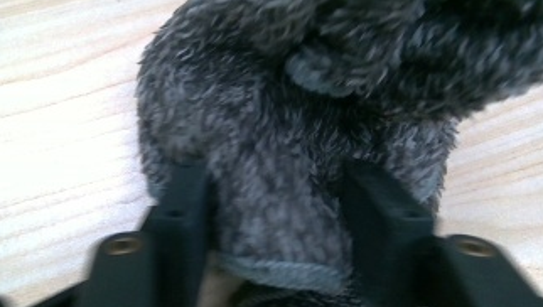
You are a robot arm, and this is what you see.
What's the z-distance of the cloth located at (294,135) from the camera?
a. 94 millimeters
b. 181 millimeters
a
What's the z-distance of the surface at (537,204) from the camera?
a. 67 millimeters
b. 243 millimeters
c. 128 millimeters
c
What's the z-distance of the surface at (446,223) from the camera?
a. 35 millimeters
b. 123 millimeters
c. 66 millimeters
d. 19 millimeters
b
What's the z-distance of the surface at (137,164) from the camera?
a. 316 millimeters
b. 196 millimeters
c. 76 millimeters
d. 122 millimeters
d
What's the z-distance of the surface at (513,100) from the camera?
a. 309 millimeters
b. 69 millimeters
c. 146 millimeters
c
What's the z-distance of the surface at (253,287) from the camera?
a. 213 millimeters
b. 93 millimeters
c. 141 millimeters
b
